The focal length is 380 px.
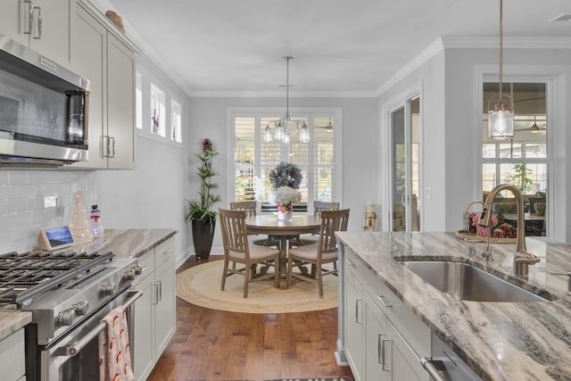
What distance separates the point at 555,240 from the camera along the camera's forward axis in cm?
402

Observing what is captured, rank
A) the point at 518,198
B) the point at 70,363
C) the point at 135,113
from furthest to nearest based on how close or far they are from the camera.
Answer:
the point at 135,113 → the point at 518,198 → the point at 70,363

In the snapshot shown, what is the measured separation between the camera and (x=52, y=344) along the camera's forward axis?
1241 mm

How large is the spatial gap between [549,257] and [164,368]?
2419 mm

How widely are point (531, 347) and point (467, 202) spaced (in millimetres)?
3280

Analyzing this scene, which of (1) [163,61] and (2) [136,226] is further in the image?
(1) [163,61]

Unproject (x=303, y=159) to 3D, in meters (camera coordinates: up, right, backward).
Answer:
(0.52, 0.30, -6.37)

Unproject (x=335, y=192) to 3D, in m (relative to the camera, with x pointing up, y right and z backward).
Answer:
(-0.03, 0.83, -6.39)

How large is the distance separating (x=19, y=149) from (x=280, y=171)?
3.44m

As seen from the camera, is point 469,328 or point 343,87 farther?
point 343,87

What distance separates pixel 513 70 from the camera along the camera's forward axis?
13.0 feet

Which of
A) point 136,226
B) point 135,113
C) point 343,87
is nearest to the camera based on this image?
point 135,113

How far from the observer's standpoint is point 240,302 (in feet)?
12.8

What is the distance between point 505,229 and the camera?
7.88ft

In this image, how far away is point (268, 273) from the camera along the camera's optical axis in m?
4.84

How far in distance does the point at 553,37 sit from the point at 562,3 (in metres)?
0.89

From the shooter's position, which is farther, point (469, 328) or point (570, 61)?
point (570, 61)

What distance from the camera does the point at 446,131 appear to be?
12.7ft

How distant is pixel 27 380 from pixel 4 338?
209mm

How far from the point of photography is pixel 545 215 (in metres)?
4.06

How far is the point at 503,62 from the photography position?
12.9 feet

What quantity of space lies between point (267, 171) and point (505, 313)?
5350mm

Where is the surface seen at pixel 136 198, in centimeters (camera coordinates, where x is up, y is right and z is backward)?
(-8, -148, -381)
